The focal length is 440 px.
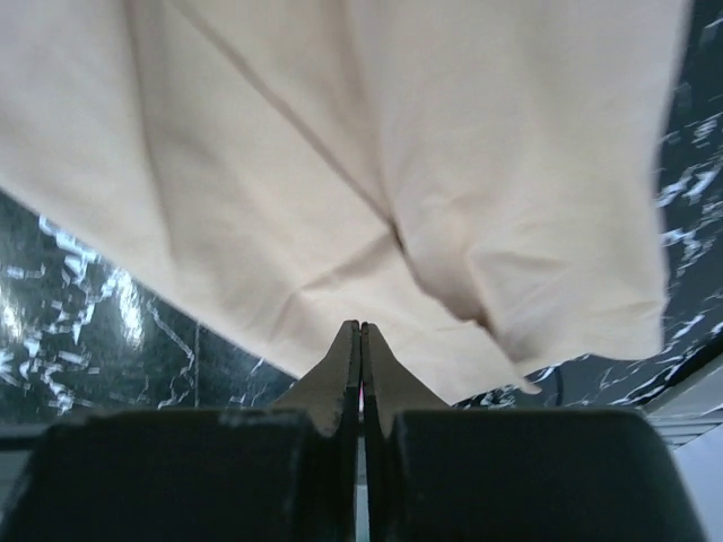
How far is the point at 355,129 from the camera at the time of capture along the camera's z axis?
17.7 cm

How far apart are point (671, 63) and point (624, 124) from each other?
27 millimetres

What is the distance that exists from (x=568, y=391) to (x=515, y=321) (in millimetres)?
145

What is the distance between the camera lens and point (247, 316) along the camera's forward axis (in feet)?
0.819

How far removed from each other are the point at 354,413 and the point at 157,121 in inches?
5.45

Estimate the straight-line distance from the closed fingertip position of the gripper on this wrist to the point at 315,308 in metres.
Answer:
0.109

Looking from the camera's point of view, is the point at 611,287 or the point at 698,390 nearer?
the point at 611,287

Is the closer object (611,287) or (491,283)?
(491,283)

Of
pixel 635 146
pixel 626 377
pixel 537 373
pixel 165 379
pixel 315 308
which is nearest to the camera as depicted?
pixel 635 146

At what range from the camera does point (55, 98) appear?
0.483 feet

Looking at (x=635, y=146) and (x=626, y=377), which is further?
(x=626, y=377)

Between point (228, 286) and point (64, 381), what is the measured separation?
13.4 cm

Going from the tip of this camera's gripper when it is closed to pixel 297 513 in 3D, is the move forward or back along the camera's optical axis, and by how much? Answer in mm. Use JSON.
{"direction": "back", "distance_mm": 113}

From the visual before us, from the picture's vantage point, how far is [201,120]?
6.48 inches

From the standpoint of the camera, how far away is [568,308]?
0.298m

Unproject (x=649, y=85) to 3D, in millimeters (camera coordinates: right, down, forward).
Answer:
(119, -80, 183)

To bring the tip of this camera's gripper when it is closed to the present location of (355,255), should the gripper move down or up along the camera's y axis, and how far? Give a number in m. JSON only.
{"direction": "up", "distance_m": 0.030}

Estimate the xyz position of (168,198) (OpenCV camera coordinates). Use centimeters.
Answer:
(-8.4, -3.3, 18.7)

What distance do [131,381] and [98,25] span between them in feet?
0.702

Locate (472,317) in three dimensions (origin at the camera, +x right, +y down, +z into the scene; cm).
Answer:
(6.9, 2.7, 28.7)

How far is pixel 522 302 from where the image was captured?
0.283m

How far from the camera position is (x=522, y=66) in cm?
16.9

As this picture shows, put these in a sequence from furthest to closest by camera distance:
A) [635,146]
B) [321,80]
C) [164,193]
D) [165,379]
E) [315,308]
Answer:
[165,379], [315,308], [635,146], [164,193], [321,80]

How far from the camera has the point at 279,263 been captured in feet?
0.737

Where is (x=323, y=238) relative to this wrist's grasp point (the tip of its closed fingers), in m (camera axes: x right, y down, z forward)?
(-0.019, -0.038, 0.069)

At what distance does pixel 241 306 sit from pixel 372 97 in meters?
0.133

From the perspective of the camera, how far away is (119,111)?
6.11 inches
